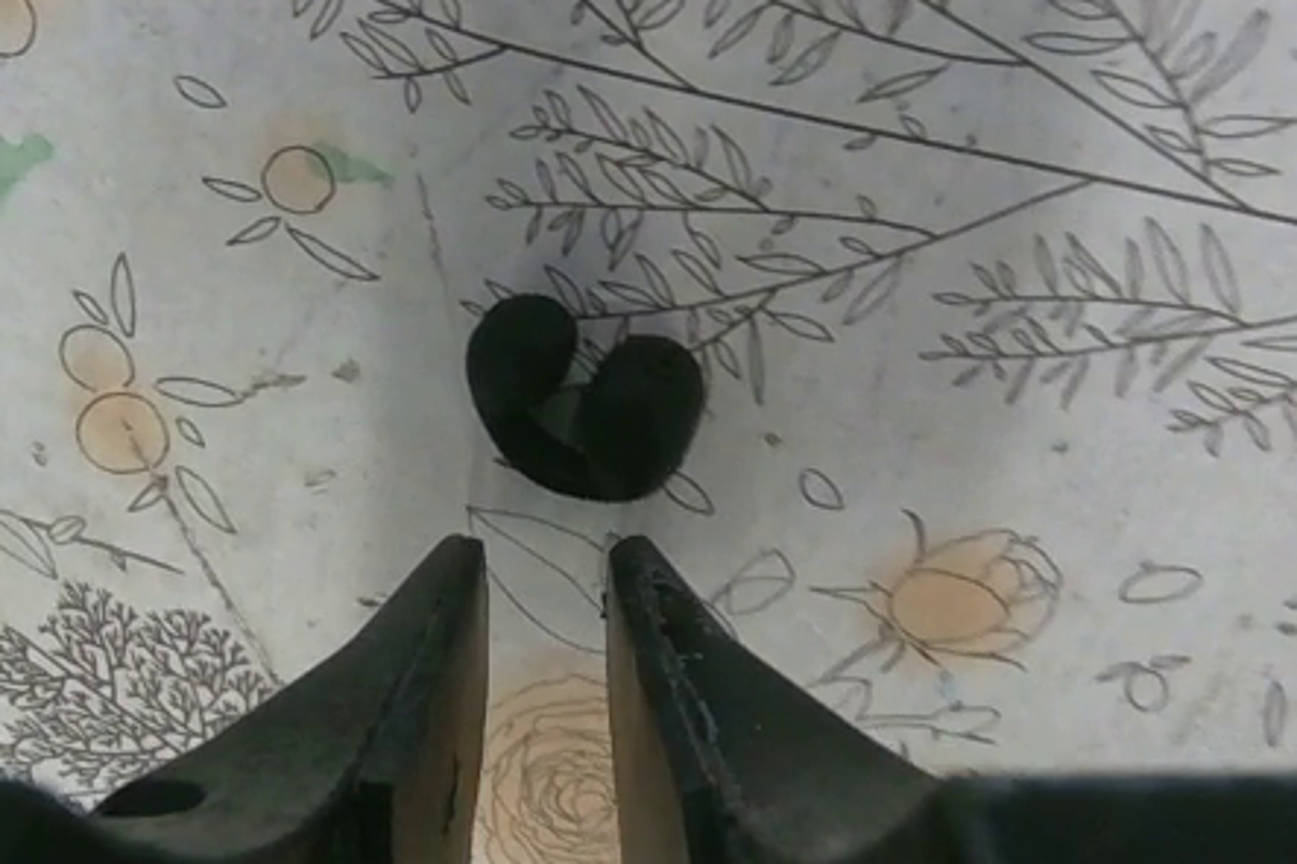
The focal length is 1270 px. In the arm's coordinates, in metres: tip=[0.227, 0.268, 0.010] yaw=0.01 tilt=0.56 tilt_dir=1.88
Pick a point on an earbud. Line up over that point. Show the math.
Earbud: pixel (636, 411)
Spot straight below the gripper: (554, 542)
Error right in the picture: about 0.010 m
Error up in the picture: about 0.019 m
Picture right, in the arm's axes = (cos(yaw), sin(yaw)) = (cos(0.01), sin(0.01)) = (1.000, 0.010)
Picture up, in the arm's axes = (-sin(yaw), cos(yaw)) = (-0.010, 1.000)
Move = error right * picture right + error up * picture up = 0.010 * (1.000, 0.010) + 0.019 * (-0.010, 1.000) = (0.010, 0.019) m
Goal = tip + move = (0.227, 0.268) + (0.010, 0.019) = (0.237, 0.287) m
Distance to move = sqrt(0.010^2 + 0.019^2) = 0.021 m
Lined up before moving (within 0.02 m)? 0.021 >= 0.02, so no
